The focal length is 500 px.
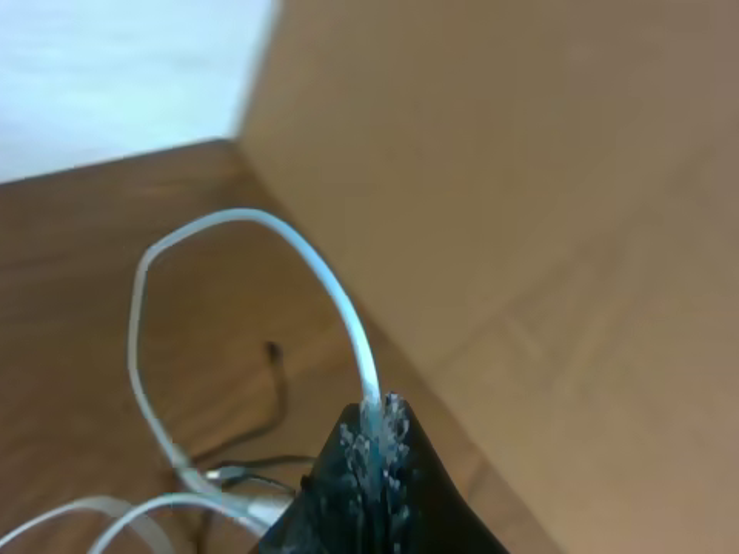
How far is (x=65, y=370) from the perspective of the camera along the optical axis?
439 millimetres

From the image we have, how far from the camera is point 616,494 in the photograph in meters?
0.487

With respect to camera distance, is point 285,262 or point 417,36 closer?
point 417,36

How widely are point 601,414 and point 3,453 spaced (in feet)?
1.676

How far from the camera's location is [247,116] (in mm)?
651

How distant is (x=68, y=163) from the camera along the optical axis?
0.543 meters

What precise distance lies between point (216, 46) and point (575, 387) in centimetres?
51.3

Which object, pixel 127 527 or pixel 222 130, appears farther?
pixel 222 130

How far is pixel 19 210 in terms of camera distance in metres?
0.506

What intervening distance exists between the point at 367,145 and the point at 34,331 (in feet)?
1.206

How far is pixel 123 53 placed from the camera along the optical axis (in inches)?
18.67

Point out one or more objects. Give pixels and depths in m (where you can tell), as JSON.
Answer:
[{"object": "plain tan side panel", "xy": [618, 233], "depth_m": 0.402}, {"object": "thin black cord", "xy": [282, 383]}]

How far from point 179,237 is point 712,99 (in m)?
0.512

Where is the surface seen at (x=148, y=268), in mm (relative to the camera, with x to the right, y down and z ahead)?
(-236, -9, 531)

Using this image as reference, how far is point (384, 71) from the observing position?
19.30 inches

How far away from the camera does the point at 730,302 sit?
0.368m

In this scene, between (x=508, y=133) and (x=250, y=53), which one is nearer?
(x=508, y=133)

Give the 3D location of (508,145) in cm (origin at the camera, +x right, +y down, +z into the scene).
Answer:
(12.1, -11.5, 43.5)
